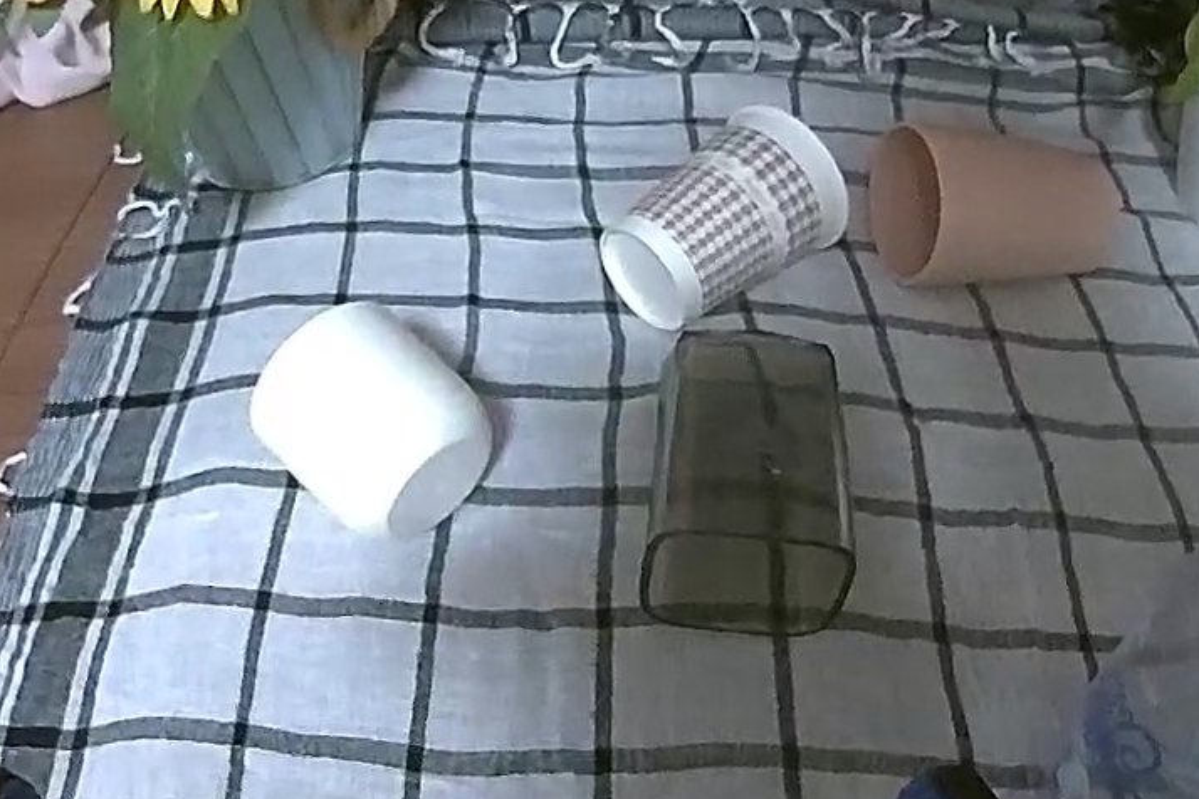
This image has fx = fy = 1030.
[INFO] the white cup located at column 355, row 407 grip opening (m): 0.082
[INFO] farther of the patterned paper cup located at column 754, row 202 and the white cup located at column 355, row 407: patterned paper cup
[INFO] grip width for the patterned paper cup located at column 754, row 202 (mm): 58
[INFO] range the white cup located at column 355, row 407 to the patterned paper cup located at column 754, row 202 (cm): 18.8
